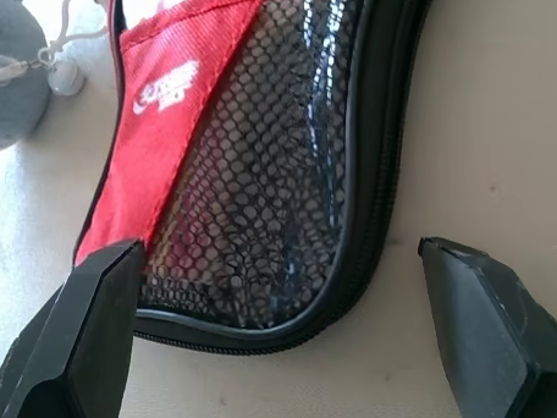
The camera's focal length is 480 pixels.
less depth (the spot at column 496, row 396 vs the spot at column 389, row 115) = the spot at column 496, row 396
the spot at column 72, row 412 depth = 7.7 centimeters
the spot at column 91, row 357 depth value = 8.3 centimeters
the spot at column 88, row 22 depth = 28.9 centimeters
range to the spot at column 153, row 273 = 16.3 centimeters
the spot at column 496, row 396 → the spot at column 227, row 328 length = 8.0 centimeters
